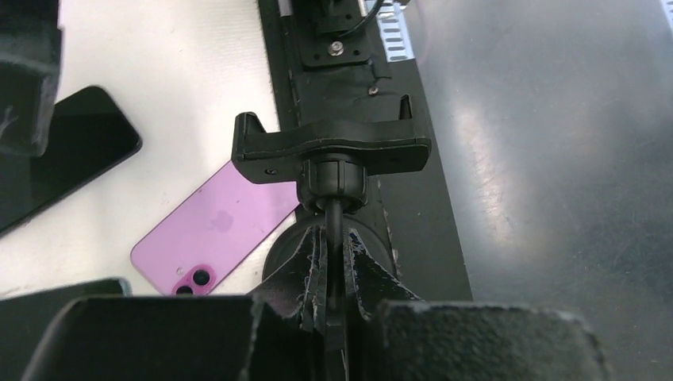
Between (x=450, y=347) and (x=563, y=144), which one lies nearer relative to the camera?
(x=450, y=347)

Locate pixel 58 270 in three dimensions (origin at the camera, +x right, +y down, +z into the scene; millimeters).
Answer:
(-227, 61, 273)

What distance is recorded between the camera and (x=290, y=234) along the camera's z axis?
29.6cm

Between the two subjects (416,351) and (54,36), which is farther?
(54,36)

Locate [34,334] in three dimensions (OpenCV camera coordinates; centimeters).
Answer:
(-23.2, 10.6, 25.8)

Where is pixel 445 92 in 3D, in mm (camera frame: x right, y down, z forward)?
(107, -105, 353)

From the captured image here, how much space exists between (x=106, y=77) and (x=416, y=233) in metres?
0.313

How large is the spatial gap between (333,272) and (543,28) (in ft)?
1.385

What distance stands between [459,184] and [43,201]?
0.364 m

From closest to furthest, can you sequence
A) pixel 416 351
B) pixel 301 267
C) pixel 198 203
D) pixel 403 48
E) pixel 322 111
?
pixel 416 351
pixel 301 267
pixel 198 203
pixel 322 111
pixel 403 48

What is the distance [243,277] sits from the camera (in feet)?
0.960

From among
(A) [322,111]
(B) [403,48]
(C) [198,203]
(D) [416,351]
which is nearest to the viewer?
(D) [416,351]

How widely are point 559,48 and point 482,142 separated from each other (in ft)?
0.508

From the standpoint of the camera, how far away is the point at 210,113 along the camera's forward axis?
31.1 cm

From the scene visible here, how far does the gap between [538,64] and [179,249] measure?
0.410 m

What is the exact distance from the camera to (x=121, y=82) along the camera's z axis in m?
0.305

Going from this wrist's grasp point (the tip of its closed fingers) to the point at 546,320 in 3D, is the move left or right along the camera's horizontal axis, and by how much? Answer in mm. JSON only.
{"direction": "right", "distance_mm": 21}

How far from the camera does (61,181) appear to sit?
281 millimetres

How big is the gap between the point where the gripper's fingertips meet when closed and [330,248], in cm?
3.3

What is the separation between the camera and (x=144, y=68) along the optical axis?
310mm

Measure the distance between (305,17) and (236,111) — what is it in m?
0.118

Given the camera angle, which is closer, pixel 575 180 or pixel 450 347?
pixel 450 347

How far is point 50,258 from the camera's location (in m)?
0.274

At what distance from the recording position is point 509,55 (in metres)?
0.373

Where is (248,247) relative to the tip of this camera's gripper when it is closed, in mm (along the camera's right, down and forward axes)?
(-78, 27, 146)

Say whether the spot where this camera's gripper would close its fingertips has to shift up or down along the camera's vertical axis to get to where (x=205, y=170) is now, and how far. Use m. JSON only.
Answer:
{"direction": "up", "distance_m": 0.040}

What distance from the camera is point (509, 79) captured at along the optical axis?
1.207 ft
